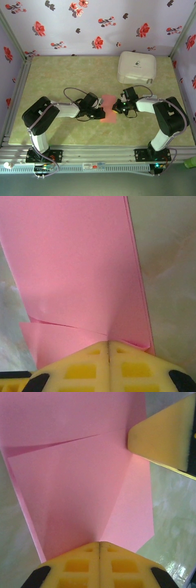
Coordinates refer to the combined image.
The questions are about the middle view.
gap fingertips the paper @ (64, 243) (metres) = 0.055
